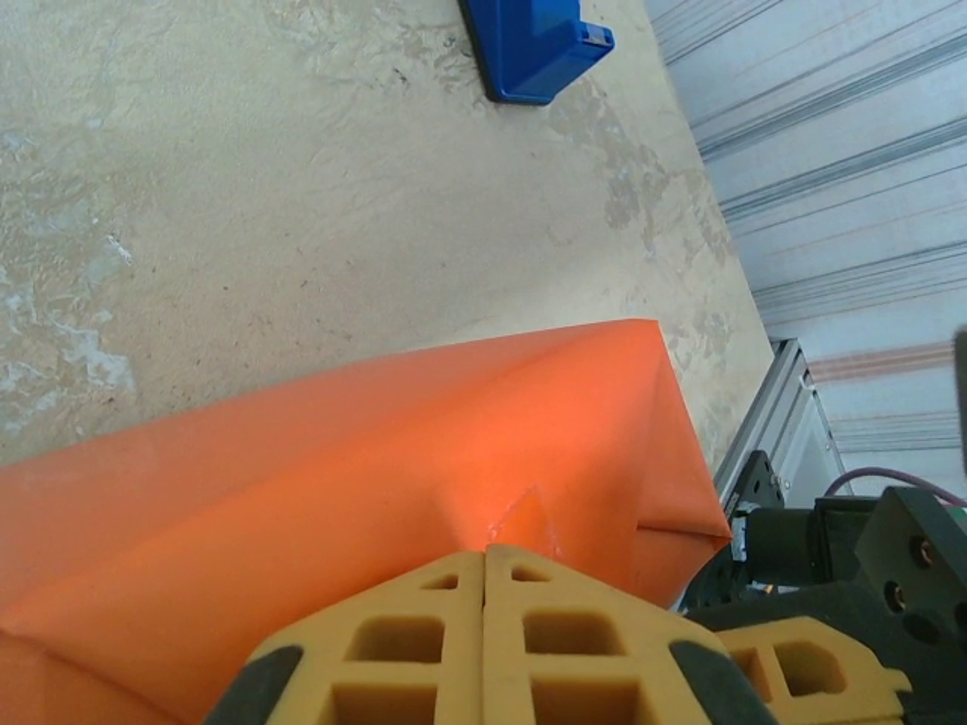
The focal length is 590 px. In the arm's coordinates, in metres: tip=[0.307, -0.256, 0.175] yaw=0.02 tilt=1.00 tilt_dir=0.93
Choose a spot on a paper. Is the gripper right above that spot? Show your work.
Paper: at (380, 455)
Where the gripper would land: (165, 544)
Offset right in the image ~ -0.019 m, after correcting for the viewing angle (in raw pixels, the point is right of the landing spot)
Offset up in the image ~ 0.017 m
Image right, in the arm's axes = (cos(yaw), sin(yaw)) = (cos(0.02), sin(0.02)) = (1.000, 0.020)
Image up, in the arm's axes = (-sin(yaw), cos(yaw)) = (-0.020, 1.000)
Move = offset right * image right + offset up * image up = -0.019 * (1.000, 0.020) + 0.017 * (-0.020, 1.000) = (-0.019, 0.017) m
New position = tip + move = (0.307, -0.256) + (-0.019, 0.017) = (0.288, -0.239) m
Length of the move = sqrt((-0.019)**2 + 0.017**2) = 0.025 m
Lined up (within 0.02 m)? 0.025 >= 0.02, so no
